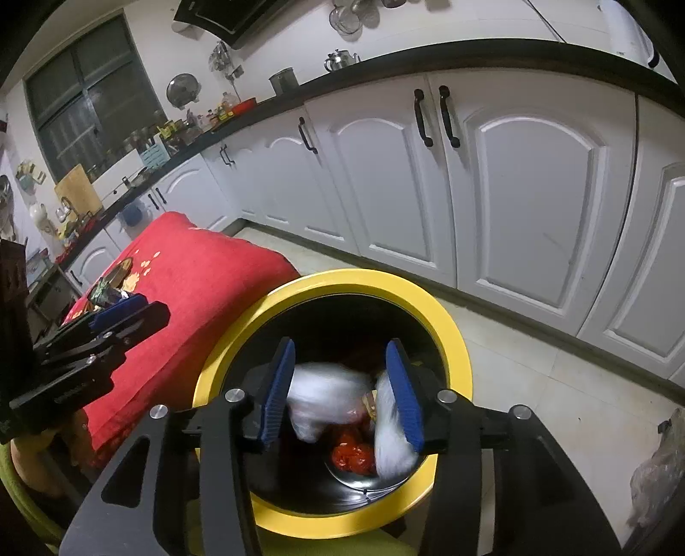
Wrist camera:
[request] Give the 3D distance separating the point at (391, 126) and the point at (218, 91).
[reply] About 2.139 meters apart.
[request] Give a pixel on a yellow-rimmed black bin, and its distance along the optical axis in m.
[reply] (454, 338), 0.195 meters
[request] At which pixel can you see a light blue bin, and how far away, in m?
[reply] I can't spot any light blue bin.
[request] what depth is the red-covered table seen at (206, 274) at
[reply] Roughly 0.303 meters.
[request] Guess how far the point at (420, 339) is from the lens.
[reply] About 0.245 meters from the camera.
